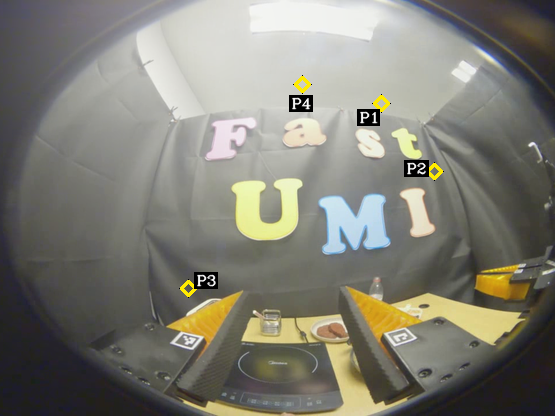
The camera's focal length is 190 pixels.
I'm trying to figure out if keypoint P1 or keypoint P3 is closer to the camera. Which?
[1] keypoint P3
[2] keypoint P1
1
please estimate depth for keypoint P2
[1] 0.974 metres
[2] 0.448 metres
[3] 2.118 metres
1
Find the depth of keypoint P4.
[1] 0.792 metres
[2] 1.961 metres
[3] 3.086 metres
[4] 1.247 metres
2
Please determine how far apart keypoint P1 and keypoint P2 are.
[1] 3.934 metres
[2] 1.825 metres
2
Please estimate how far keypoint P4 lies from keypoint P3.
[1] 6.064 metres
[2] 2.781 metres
2
